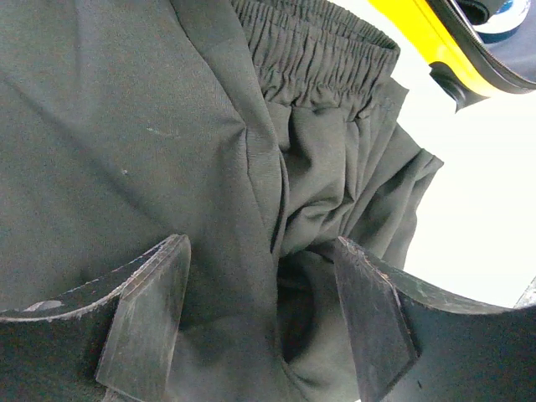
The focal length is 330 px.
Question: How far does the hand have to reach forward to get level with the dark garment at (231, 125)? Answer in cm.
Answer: 3.6 centimeters.

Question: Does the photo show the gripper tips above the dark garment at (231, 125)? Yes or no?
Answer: No.

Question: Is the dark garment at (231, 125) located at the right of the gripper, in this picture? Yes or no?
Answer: no

